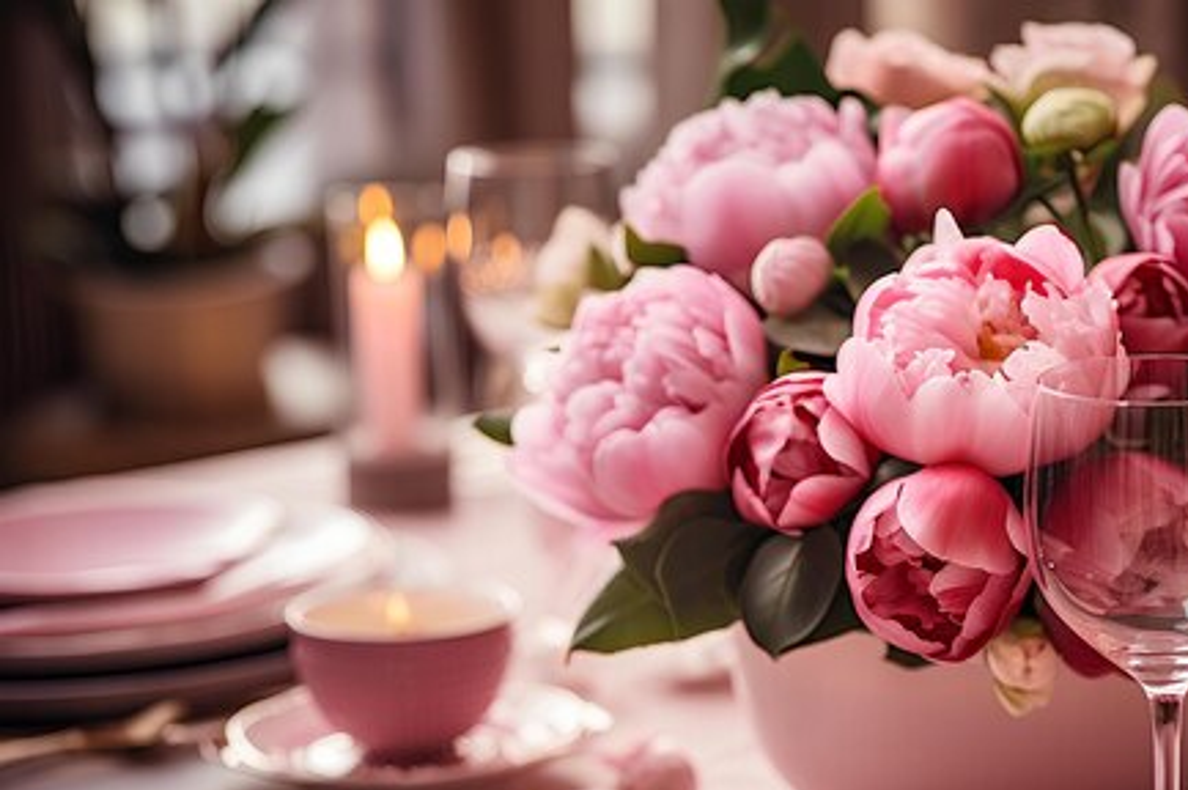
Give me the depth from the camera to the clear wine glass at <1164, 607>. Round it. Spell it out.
One hundred fourteen centimetres.
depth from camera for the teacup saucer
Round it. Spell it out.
One hundred forty-five centimetres.
